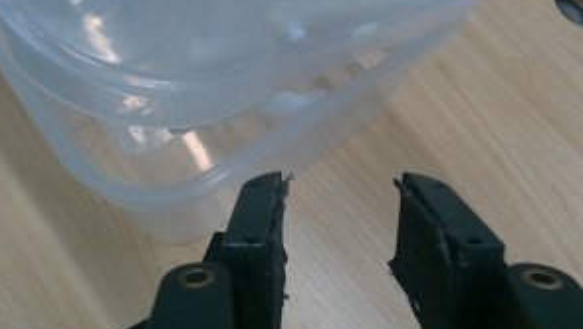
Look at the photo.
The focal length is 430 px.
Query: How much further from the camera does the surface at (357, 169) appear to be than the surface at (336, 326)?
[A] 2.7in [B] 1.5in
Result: B
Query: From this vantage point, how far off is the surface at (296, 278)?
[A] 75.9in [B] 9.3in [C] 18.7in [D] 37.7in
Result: B
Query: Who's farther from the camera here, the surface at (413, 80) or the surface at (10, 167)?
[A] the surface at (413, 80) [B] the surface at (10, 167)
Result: A
